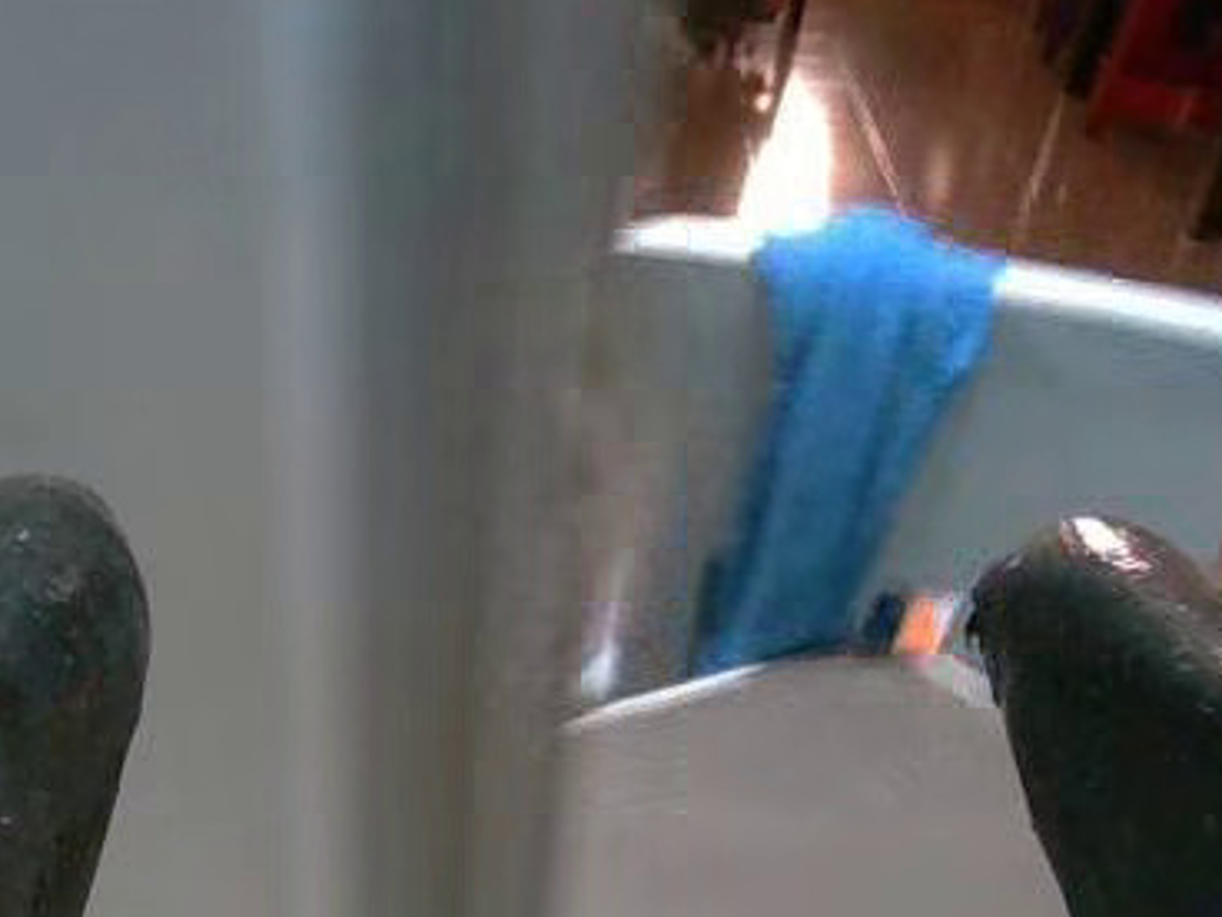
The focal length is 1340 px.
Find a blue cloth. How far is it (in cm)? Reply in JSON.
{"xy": [878, 307], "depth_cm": 64.6}
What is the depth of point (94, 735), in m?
0.085
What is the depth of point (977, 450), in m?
0.675
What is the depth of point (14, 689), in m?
0.073
